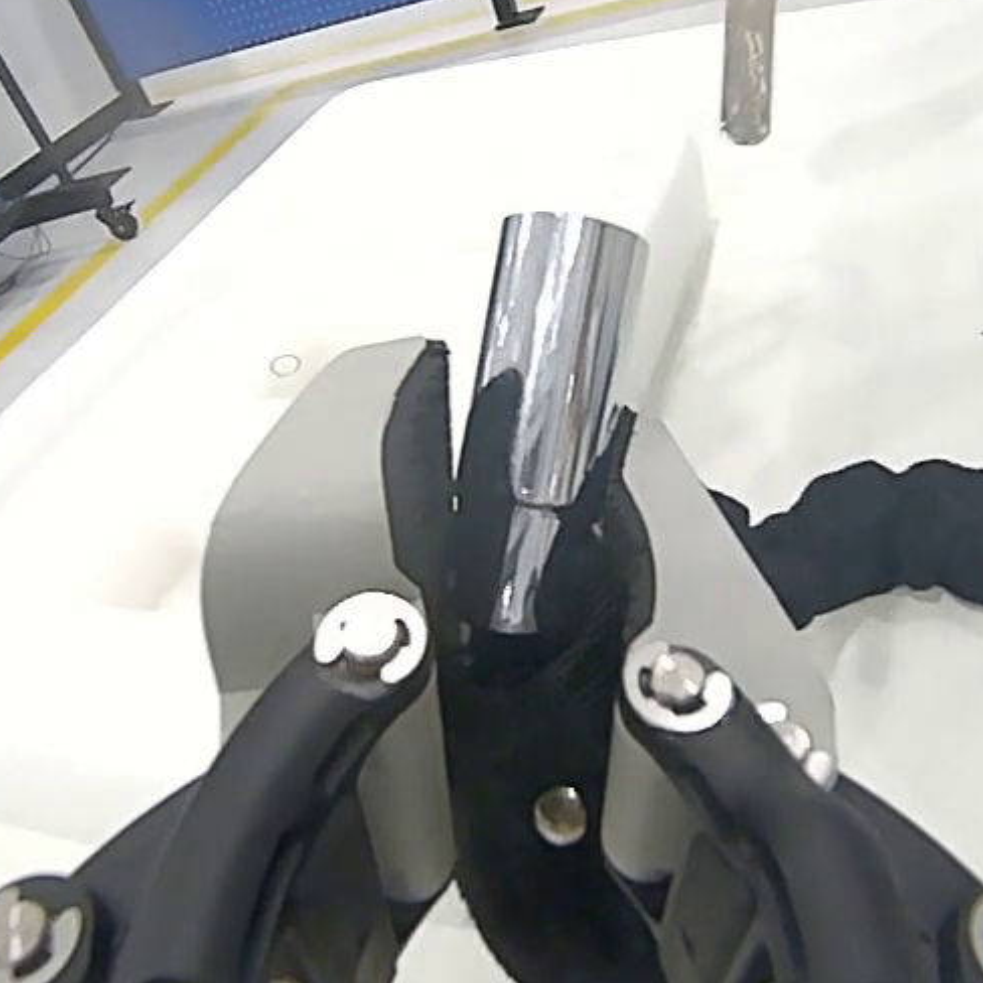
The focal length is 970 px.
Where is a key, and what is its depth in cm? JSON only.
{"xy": [754, 43], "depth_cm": 14.4}
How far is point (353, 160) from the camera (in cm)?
57.7
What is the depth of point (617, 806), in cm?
8.8
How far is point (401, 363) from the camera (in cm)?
11.6
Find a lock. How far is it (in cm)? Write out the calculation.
Position in the image: (556, 327)
Edge pixels: (502, 626), (580, 215)
Span in the image = sqrt((580 - 502)**2 + (626 - 215)**2) = 418 px
True span ~ 4.9 cm
Distance from the camera = focal length * true span / span in the image = 970 * 4.9 / 418 = 11.4 cm
